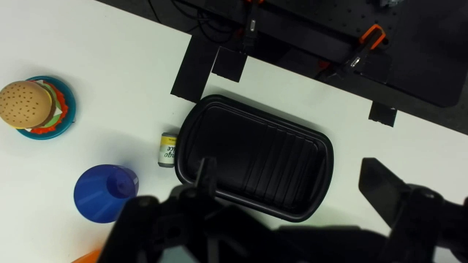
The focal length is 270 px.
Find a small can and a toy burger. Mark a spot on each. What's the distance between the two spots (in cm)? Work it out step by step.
Small can: at (168, 149), depth ~ 42.9 cm
Toy burger: at (27, 105), depth ~ 36.8 cm
Difference in the image plane ~ 19.0 cm
Depth difference = 42.9 - 36.8 = 6.1 cm
Distance = sqrt(difference in the image plane**2 + depth difference**2) = sqrt(19.0**2 + 6.1**2) = 20.0 cm
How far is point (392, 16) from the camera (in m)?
0.45
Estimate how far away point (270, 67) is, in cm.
46.8
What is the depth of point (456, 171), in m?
0.49
